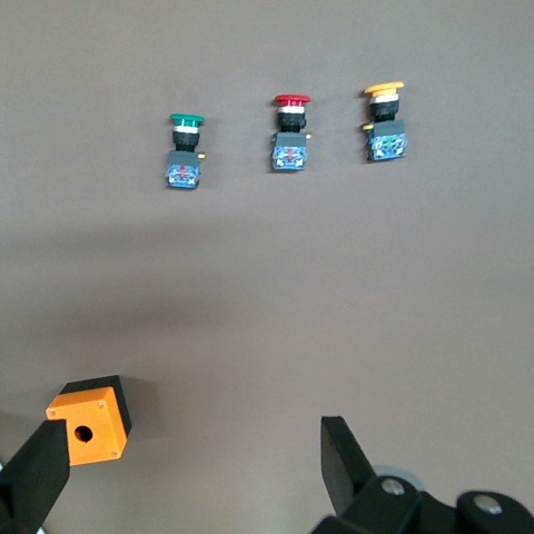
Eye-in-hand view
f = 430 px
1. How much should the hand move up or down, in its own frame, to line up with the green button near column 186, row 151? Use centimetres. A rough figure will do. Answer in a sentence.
The up/down move of the end effector in its own frame that lines it up with the green button near column 186, row 151 is 15 centimetres up.
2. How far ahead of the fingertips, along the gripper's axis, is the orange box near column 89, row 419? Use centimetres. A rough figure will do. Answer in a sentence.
Depth-wise, along the approach, the orange box near column 89, row 419 lies in front of the fingers by 31 centimetres.
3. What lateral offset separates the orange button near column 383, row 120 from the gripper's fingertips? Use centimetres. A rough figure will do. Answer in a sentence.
To line the gripper up with the orange button near column 383, row 120, it needs to move 18 centimetres to the right.
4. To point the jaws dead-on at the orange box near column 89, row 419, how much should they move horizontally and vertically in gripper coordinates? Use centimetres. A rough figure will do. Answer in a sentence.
The sideways and vertical offset from the gripper's axis to the orange box near column 89, row 419 is 14 centimetres to the left and 15 centimetres down.
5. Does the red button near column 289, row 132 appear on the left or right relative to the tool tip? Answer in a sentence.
Compared with the jaws, the red button near column 289, row 132 is off to the right.
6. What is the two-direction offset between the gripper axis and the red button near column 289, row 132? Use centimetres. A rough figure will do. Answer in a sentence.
The in-plane displacement from the gripper axis to the red button near column 289, row 132 amounts to 8 centimetres to the right and 17 centimetres up.
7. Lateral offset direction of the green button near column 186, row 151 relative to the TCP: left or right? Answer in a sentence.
With respect to the fingers, the green button near column 186, row 151 is located on the left.
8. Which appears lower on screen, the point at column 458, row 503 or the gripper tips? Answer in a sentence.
The point at column 458, row 503 is lower in the photo.
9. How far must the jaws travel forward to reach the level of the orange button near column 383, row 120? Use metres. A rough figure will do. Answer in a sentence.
Measured along the approach axis, the fingertips are short of the orange button near column 383, row 120 by 0.31 metres.
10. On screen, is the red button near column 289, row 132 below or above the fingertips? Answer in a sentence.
In the frame, the red button near column 289, row 132 is above the fingertips.
